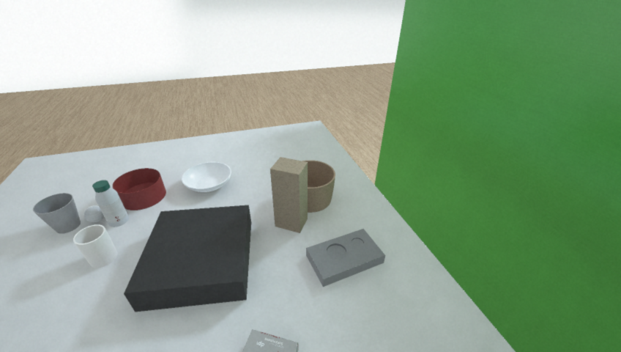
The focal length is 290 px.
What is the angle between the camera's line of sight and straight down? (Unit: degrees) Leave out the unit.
55

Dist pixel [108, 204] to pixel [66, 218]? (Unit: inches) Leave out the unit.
3.9

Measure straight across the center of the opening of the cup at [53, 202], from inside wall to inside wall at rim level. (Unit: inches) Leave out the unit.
2.7

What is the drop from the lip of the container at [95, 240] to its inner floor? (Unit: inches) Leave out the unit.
2.6

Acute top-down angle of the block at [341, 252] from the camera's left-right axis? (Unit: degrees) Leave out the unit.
24

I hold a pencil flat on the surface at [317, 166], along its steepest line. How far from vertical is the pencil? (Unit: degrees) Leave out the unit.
2

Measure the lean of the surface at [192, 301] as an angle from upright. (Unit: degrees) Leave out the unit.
0

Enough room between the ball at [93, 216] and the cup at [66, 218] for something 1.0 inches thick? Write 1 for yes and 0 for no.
0

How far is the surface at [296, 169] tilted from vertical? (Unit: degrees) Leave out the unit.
89

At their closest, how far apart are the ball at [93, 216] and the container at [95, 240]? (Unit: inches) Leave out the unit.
3.7

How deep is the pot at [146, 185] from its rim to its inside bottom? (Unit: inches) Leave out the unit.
1.9

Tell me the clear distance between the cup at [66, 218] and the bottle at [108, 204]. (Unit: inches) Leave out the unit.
2.1

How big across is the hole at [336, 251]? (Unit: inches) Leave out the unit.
1.6

